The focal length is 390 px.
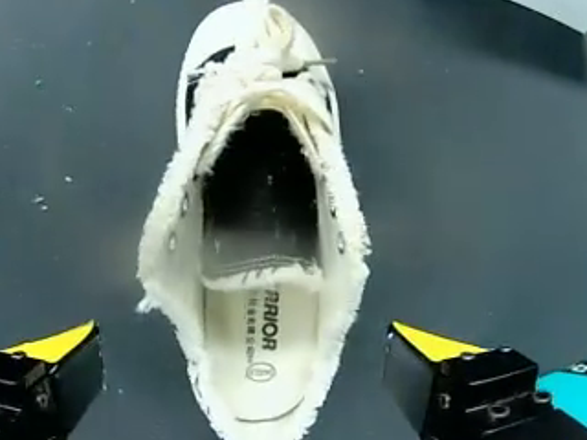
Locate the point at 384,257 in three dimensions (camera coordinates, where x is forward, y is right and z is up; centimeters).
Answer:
(25.9, 6.2, -2.6)

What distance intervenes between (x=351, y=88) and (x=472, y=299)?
0.182m

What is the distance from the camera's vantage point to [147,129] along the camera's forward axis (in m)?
0.230

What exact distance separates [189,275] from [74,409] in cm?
8.0

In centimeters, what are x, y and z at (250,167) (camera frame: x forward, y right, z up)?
(17.4, -1.9, 2.4)

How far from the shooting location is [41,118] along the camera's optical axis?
214mm

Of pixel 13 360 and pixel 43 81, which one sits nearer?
pixel 13 360

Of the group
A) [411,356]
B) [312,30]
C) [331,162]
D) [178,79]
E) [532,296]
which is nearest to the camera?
[411,356]

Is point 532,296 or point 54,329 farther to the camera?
point 532,296

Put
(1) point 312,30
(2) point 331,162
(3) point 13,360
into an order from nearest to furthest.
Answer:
(3) point 13,360, (2) point 331,162, (1) point 312,30

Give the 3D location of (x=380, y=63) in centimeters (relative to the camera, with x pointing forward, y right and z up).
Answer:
(27.2, 6.8, 11.7)

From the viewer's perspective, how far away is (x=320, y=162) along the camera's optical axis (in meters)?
0.160

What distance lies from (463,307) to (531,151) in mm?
156

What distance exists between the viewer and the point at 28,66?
213 millimetres

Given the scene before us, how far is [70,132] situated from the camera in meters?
0.218

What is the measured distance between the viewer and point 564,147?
315 millimetres

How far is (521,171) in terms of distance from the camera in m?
0.296

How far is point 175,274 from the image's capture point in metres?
0.145

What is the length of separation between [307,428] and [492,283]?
0.606 ft

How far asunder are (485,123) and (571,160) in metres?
0.127

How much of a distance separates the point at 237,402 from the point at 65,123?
206 millimetres

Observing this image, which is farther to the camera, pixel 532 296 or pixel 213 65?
pixel 532 296

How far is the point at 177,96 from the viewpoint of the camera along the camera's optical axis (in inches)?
9.26
